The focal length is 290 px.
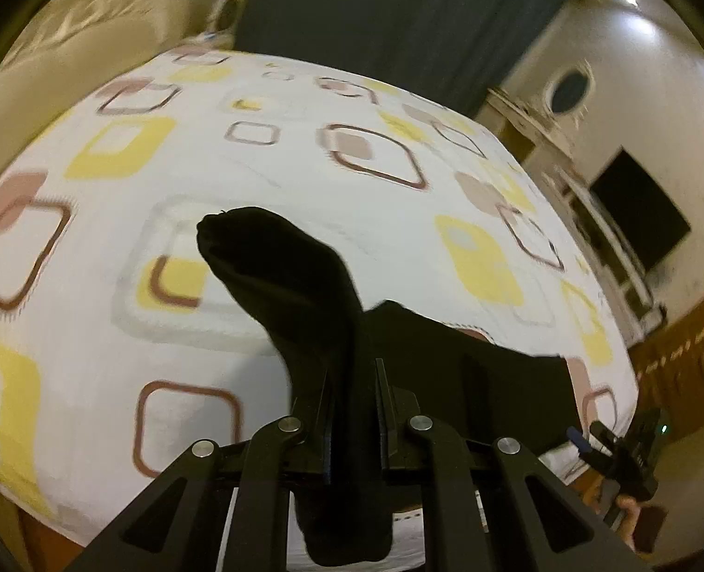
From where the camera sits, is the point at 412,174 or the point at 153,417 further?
the point at 412,174

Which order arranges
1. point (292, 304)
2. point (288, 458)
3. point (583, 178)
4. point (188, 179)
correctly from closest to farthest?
point (288, 458) → point (292, 304) → point (188, 179) → point (583, 178)

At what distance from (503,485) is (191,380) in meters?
0.274

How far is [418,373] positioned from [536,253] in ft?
1.863

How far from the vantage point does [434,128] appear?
957 mm

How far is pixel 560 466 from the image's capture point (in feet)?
0.985

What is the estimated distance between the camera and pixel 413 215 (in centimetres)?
51.9

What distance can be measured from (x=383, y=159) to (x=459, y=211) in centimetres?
21.5

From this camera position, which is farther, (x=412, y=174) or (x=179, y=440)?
(x=412, y=174)

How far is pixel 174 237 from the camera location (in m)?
0.322

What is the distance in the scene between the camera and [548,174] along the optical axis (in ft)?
6.085

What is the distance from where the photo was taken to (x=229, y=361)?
26.3cm

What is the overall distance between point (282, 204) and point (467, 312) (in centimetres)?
33.3

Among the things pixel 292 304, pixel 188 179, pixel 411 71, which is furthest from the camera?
pixel 411 71

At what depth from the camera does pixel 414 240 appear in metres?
0.475

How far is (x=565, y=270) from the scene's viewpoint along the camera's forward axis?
681 millimetres

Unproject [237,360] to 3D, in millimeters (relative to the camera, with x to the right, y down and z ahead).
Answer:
(-116, 75, 266)

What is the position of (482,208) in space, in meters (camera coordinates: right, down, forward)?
(0.332, -0.200, 0.659)

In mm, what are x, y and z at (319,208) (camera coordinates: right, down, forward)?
(-52, -123, 441)

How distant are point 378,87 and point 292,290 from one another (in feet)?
4.565

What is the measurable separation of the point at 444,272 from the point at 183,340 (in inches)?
15.44

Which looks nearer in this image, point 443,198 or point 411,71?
point 443,198

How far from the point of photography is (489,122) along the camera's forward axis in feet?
7.908
